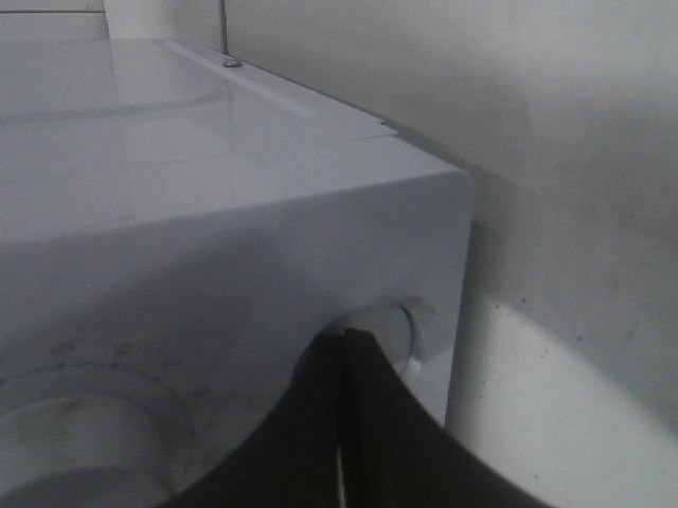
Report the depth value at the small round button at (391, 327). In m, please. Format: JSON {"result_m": 0.121}
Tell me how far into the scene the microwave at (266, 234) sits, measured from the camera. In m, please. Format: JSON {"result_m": 0.098}
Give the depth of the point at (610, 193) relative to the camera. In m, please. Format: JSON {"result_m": 0.109}
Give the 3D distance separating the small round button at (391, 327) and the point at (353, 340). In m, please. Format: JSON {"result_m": 0.014}
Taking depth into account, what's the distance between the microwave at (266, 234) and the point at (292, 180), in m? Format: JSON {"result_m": 0.015}
